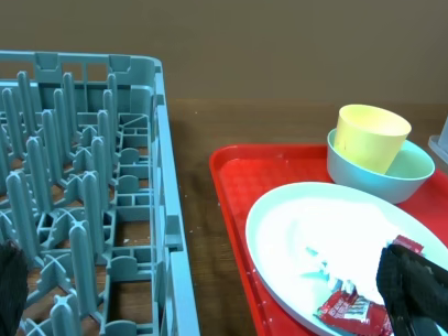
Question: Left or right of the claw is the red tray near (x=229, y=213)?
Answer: Right.

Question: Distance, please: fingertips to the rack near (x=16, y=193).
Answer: 0.213 m.

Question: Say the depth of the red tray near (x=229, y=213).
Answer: 0.355 m.

